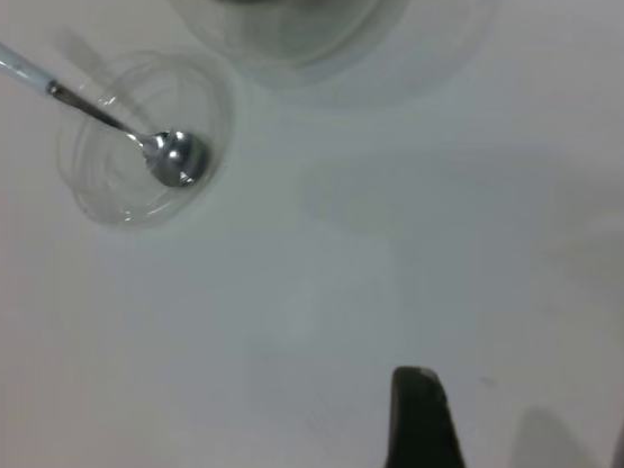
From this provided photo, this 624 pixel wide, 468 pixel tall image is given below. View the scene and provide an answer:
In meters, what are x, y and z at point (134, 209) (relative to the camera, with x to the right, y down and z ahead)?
(-0.080, -0.011, 0.306)

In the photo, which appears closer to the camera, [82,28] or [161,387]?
[161,387]

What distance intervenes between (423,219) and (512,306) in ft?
0.144

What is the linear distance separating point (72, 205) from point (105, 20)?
0.345 ft

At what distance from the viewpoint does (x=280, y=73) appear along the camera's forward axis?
11.61 inches

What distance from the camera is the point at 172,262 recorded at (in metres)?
0.287

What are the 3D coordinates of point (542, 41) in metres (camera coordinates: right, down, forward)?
(0.081, -0.068, 0.244)

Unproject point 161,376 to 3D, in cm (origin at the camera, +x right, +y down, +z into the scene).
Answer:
(-5.9, 5.6, 26.9)

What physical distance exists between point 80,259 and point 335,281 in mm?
131

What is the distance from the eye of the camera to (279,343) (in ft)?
0.822

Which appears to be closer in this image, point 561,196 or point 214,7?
point 561,196

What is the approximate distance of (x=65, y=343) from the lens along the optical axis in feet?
0.978

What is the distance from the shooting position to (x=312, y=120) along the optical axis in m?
0.279

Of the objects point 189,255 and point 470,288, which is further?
point 189,255

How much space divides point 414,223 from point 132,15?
0.660 feet

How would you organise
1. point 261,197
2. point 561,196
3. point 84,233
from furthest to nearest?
point 84,233 > point 261,197 > point 561,196

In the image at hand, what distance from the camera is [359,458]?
223 mm

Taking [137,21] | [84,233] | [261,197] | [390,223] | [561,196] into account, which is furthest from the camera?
[137,21]

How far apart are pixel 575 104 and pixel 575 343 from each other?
3.16 inches

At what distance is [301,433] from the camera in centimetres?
23.5

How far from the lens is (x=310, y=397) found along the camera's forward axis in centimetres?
23.8

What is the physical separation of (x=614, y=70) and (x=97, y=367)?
0.741 feet

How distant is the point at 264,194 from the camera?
0.278 metres
